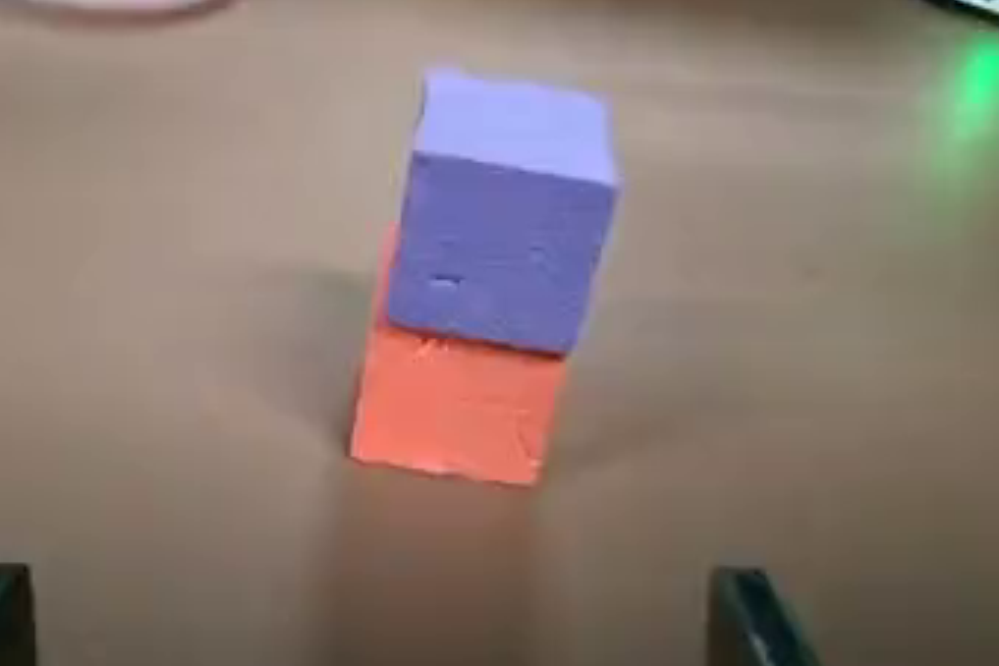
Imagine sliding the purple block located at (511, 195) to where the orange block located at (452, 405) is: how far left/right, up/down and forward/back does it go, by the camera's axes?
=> left 16 millimeters, down 67 millimeters, forward 42 millimeters
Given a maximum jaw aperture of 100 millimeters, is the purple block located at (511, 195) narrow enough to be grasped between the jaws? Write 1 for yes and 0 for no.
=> 1
